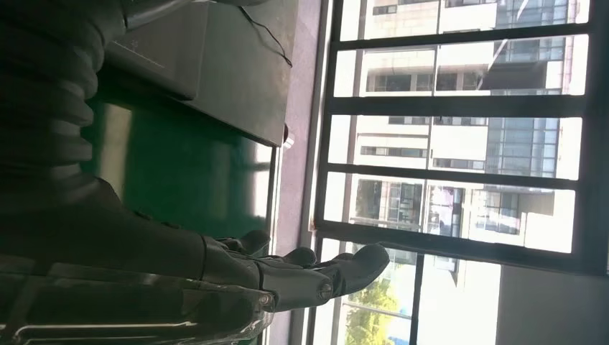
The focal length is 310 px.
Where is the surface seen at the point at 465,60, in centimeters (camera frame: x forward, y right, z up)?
(234.4, 124.0, 89.1)

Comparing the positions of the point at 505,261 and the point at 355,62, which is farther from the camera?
the point at 355,62

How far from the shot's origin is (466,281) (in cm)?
218.7

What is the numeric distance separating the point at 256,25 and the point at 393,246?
209.1 cm

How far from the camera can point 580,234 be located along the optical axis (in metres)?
1.878

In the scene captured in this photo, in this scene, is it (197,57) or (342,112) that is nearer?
(197,57)

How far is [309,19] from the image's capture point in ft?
7.416

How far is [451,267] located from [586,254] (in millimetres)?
765

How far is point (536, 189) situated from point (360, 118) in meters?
1.344

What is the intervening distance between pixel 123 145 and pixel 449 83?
2.508m

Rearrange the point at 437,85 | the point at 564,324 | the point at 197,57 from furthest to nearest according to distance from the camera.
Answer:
the point at 437,85
the point at 564,324
the point at 197,57

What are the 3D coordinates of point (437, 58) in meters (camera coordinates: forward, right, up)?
(2.427, 1.055, 0.932)

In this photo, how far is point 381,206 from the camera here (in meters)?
2.448

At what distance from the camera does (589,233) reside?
184.2 cm

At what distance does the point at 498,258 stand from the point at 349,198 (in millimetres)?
1117

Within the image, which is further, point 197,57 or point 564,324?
point 564,324

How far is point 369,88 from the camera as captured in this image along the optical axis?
260.4 centimetres

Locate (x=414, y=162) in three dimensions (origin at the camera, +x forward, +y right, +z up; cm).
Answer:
(239.6, 86.3, 11.2)

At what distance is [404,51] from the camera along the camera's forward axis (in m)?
2.531

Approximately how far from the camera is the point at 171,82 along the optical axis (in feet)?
1.130

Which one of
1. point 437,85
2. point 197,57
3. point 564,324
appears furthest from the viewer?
point 437,85

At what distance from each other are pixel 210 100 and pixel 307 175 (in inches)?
79.03

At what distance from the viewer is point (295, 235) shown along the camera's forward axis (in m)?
2.404
